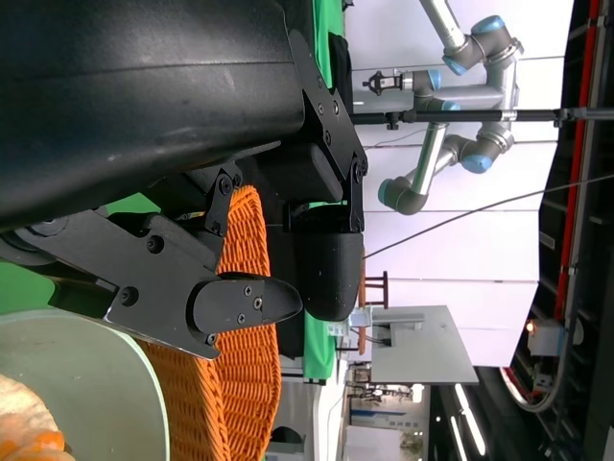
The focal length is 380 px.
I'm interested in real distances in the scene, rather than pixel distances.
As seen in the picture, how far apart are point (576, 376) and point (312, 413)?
431.7cm

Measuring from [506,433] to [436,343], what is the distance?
468.7cm

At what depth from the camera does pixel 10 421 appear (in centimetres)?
15.5

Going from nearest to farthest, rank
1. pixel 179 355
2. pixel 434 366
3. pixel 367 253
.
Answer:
pixel 179 355
pixel 434 366
pixel 367 253

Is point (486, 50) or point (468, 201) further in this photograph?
point (468, 201)

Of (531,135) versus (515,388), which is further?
(515,388)

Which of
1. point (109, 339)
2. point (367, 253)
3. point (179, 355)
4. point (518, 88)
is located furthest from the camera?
point (367, 253)

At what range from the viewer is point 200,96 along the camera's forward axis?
7.6 cm

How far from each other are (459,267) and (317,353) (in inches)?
52.48

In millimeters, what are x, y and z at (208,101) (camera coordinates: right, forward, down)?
(-22, 77, -27)

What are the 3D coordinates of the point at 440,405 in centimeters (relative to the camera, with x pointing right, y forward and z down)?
(184.6, 538.8, 252.2)

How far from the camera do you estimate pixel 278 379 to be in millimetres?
483

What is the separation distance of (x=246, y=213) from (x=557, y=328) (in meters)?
4.772

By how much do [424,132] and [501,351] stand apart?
138.6cm

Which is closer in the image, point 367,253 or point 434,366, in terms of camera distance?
point 434,366

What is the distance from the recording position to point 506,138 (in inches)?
61.02

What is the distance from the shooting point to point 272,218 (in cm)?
88.6

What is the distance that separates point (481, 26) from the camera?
142.4 cm

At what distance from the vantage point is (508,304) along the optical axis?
2.054 m

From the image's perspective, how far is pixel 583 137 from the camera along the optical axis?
11.639ft

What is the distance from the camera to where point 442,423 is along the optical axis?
5.403 metres

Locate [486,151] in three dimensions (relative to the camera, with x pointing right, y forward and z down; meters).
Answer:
(0.718, 1.543, -0.332)

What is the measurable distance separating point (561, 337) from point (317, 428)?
419.9cm
